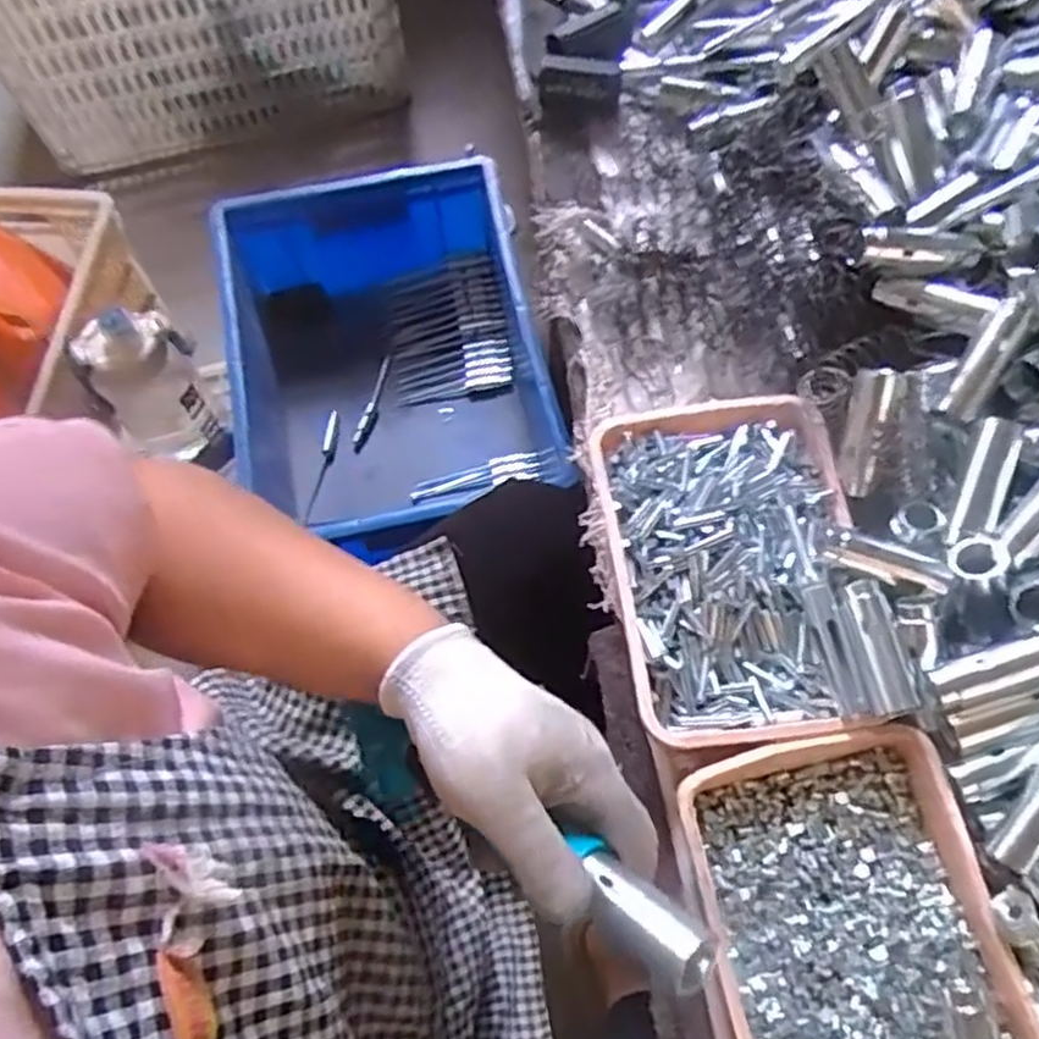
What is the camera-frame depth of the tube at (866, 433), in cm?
44.5
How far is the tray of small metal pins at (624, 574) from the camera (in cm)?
45.1
